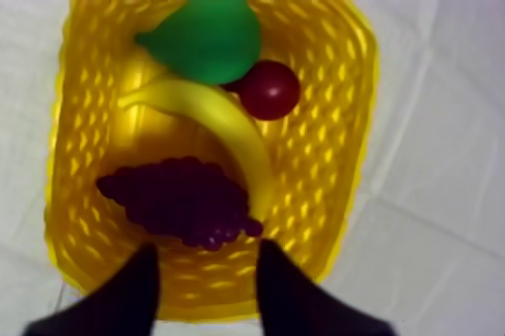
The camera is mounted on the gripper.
Which sits closer to the camera, the pear or the banana, in this frame?
Answer:
the pear
Jaw opening for the grapes (centimeters)?
Answer:
approx. 6.0cm
how long the grapes is (centimeters)?
Answer:
approx. 12.0cm
What's the camera depth reading for the grapes (centimeters)?
Answer:
approx. 24.2cm
